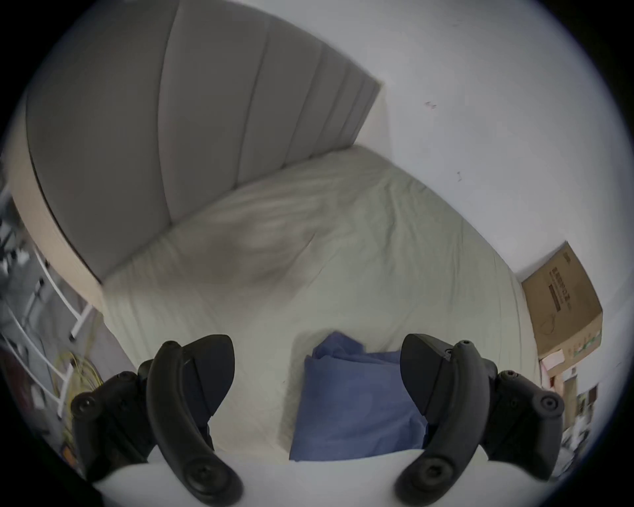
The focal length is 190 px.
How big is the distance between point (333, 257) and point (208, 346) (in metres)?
0.276

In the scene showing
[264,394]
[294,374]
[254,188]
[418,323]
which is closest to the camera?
[264,394]

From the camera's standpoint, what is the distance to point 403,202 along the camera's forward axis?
59.2 cm

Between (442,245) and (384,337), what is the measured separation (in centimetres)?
42.3

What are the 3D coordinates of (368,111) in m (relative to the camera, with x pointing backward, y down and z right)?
(-0.702, -0.680, 0.240)

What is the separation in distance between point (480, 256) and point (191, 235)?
3.249 ft

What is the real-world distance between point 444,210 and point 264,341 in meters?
0.928

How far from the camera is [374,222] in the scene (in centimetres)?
44.7

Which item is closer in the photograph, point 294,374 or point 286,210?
point 294,374

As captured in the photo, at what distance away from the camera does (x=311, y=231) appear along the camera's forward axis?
0.356 m

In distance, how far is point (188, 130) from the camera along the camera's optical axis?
0.592 feet

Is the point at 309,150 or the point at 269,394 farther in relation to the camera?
the point at 309,150

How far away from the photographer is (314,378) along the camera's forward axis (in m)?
0.171

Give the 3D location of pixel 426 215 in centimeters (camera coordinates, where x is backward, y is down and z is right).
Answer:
(-61.1, -14.4, 40.3)

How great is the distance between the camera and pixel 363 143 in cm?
91.1

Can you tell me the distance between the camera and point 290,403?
174 millimetres

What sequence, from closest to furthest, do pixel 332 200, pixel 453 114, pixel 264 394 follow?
pixel 264 394 < pixel 332 200 < pixel 453 114

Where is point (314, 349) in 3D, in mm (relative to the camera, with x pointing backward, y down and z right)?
(-224, 124, -4)

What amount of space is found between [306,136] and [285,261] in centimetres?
37.5

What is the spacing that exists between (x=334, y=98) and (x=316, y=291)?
0.524 meters

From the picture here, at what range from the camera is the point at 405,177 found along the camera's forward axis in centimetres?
81.2

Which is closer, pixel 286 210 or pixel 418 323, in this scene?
pixel 418 323

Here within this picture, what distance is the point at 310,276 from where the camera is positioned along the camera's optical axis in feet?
0.961
